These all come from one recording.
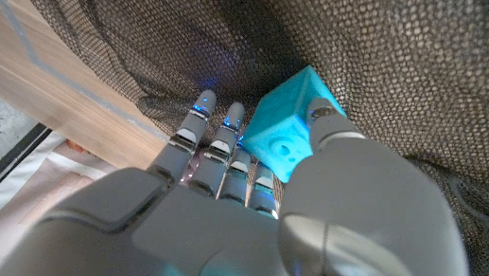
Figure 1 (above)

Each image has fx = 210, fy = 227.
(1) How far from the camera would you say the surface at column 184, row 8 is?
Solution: 161 mm
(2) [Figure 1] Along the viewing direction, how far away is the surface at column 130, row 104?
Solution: 292 mm
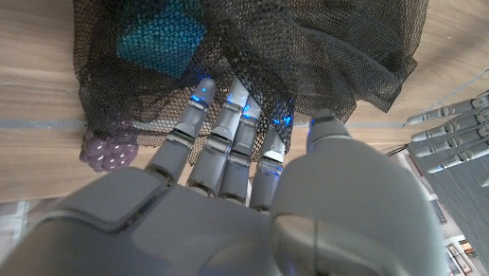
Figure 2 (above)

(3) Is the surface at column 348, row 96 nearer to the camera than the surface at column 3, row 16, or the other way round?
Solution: the surface at column 3, row 16
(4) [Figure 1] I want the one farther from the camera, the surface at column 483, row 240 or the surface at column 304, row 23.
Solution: the surface at column 483, row 240
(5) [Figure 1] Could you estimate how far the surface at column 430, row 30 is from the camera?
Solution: 118 mm
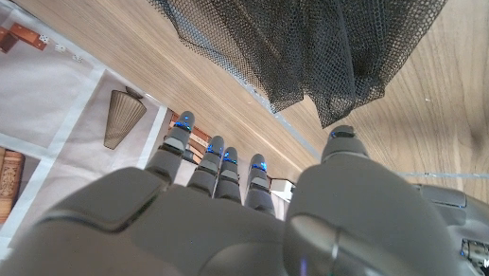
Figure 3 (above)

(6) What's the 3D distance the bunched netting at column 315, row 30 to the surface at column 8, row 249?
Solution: 544 mm
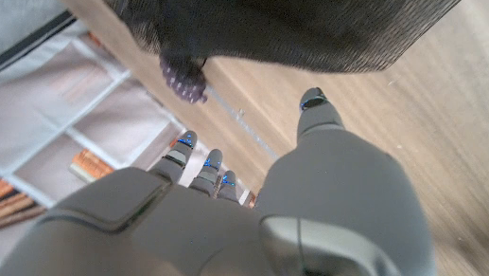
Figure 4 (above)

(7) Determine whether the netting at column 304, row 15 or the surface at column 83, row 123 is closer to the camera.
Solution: the netting at column 304, row 15
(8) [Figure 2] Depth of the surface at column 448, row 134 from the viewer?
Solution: 396 mm
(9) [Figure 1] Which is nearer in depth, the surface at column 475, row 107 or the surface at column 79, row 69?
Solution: the surface at column 475, row 107
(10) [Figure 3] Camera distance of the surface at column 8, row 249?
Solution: 332 mm
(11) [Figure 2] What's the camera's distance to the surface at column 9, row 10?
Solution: 175 mm
